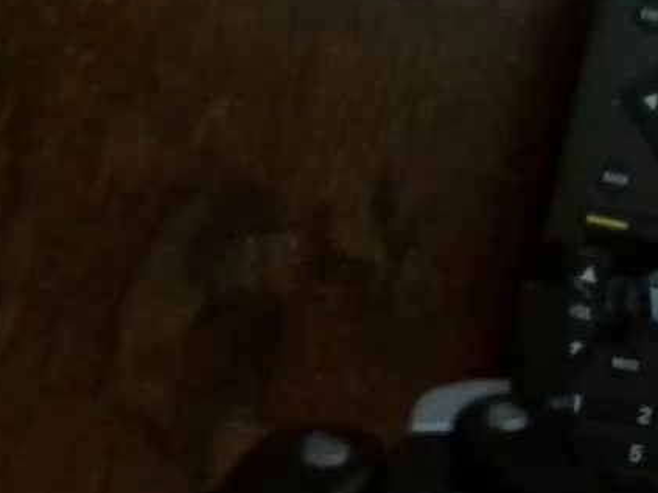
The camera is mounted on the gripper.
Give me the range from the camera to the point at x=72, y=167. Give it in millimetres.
232mm from the camera.

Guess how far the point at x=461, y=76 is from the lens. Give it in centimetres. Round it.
Roughly 23cm.

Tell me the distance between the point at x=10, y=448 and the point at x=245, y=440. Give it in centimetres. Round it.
About 4cm, straight-line.

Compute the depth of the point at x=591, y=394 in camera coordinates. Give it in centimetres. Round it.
Roughly 21cm.

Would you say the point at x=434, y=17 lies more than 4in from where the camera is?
yes

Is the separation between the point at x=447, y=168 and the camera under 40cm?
yes

